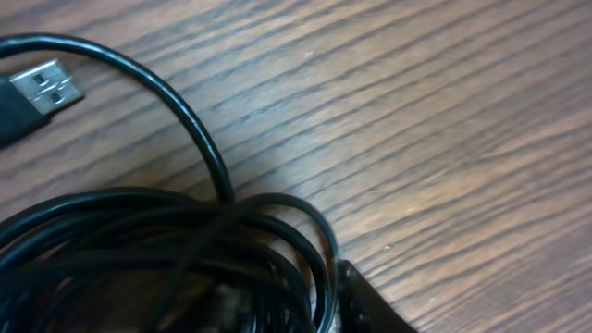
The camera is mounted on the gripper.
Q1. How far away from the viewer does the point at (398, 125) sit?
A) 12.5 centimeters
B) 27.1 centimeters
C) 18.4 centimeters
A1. A

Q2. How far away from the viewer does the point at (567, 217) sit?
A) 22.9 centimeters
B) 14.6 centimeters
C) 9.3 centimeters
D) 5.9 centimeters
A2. B

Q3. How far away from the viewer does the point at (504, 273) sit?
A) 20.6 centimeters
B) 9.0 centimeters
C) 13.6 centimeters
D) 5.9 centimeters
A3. C

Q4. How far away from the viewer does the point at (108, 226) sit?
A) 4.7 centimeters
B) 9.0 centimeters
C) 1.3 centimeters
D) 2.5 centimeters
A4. B

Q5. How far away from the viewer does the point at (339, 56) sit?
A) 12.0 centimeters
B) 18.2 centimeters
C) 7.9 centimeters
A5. A

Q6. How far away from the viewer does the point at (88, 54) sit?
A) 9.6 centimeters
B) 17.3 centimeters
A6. A

